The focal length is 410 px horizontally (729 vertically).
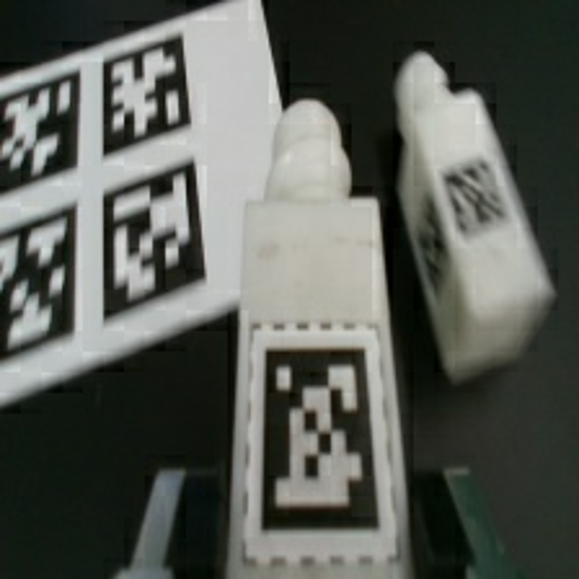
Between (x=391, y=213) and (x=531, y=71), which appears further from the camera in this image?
(x=531, y=71)

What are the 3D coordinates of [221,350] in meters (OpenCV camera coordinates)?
(-0.034, 0.017, 0.192)

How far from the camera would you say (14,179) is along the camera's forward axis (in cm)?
22.9

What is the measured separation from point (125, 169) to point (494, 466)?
0.662ft

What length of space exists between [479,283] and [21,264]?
8.61 inches

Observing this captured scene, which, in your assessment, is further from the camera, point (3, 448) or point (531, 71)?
point (531, 71)

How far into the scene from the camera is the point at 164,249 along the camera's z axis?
0.210 metres

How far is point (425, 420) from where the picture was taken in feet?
0.583

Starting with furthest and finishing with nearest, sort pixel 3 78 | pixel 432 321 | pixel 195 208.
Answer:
pixel 3 78
pixel 195 208
pixel 432 321

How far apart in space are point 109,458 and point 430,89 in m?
0.176

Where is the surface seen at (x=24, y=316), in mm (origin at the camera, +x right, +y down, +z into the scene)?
(-133, 9, 202)

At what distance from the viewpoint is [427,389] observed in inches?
7.15

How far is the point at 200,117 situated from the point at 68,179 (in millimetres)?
74

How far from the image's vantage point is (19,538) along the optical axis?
17.1 cm

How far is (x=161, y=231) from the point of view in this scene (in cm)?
21.4

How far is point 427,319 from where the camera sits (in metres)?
0.192

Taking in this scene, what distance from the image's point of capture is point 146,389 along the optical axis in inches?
7.41

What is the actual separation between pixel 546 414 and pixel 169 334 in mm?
171

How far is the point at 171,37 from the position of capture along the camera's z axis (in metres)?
0.258

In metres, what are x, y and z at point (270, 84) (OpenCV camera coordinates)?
(-0.014, -0.067, 0.241)

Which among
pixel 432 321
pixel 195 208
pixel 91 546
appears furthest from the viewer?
pixel 195 208
